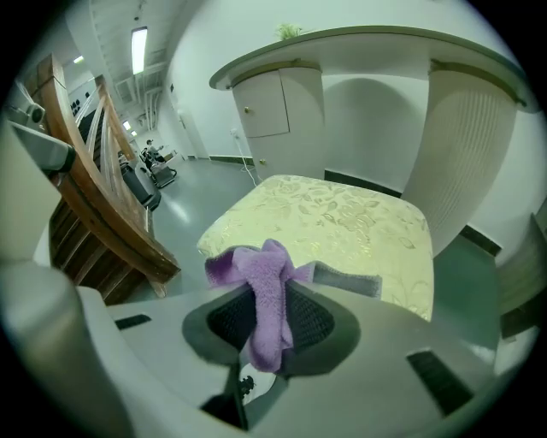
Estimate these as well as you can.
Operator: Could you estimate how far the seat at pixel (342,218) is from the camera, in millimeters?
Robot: Roughly 166 millimeters from the viewpoint.
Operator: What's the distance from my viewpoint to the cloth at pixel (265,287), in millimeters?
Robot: It's 86 millimeters away.
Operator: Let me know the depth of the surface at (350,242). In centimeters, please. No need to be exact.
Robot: Close to 14 centimeters.
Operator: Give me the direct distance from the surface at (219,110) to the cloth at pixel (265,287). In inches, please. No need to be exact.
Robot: ~79 inches
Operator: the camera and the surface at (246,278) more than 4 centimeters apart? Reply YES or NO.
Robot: YES
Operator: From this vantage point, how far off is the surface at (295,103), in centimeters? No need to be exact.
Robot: Its depth is about 36 centimeters.
